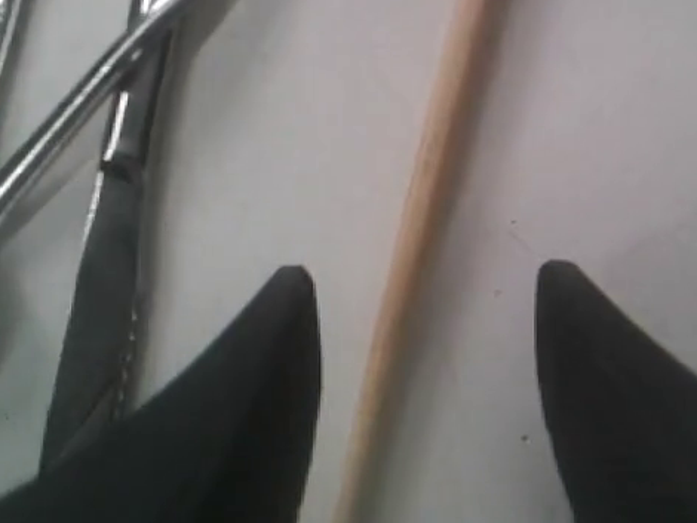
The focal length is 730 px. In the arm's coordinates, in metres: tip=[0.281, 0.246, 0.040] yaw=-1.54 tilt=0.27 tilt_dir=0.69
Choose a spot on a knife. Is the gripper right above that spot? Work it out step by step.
Knife: at (92, 388)
Spot straight below the gripper: (436, 289)
Error right in the image ≈ -0.078 m
Error up in the image ≈ -0.026 m
Image right, in the arm's axes = (cos(yaw), sin(yaw)) = (cos(-1.54), sin(-1.54)) = (0.031, -1.000)
Image up, in the arm's axes = (-sin(yaw), cos(yaw)) = (1.000, 0.031)
Move = error right · image right + error up · image up = -0.078 · (0.031, -1.000) + (-0.026) · (1.000, 0.031) = (-0.028, 0.077) m
Goal = tip + move = (0.281, 0.246) + (-0.028, 0.077) = (0.253, 0.323) m
Length of the move = √((-0.028)² + 0.077²) = 0.082 m
Lined up (within 0.02 m)? 0.082 ≥ 0.02, so no
